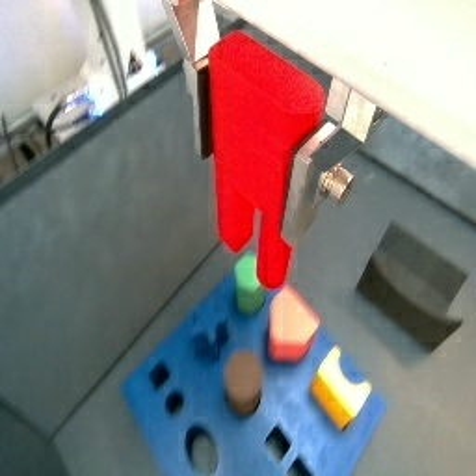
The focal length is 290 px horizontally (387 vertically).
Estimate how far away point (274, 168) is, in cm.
12.6
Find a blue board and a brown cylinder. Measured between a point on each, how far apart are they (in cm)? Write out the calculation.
Blue board: at (179, 389), depth ≈ 35.2 cm
Brown cylinder: at (244, 370), depth ≈ 31.0 cm
Gap in the image plane ≈ 8.3 cm
Depth gap = 35.2 - 31.0 = 4.2 cm
Distance = √(gap in the image plane² + depth gap²) = √(8.3² + 4.2²) = 9.3 cm
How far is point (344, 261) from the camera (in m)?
0.487
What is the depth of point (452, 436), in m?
0.365
